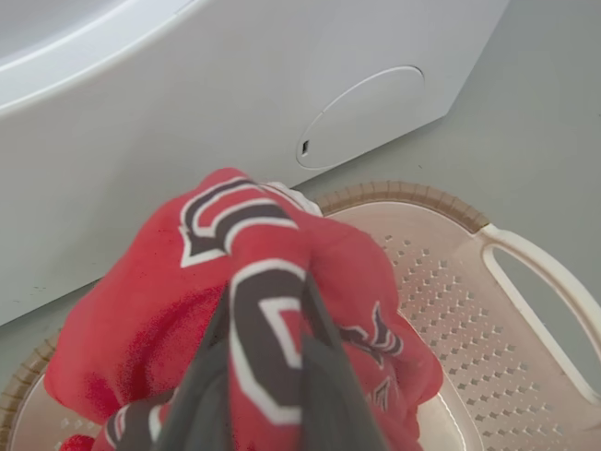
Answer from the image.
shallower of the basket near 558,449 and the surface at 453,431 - the basket near 558,449
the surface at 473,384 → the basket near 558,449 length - 7 cm
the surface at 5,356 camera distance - 39 cm
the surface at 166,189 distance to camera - 31 cm
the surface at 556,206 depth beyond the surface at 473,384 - 10 cm
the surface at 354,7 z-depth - 25 cm
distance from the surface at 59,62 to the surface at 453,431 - 36 cm
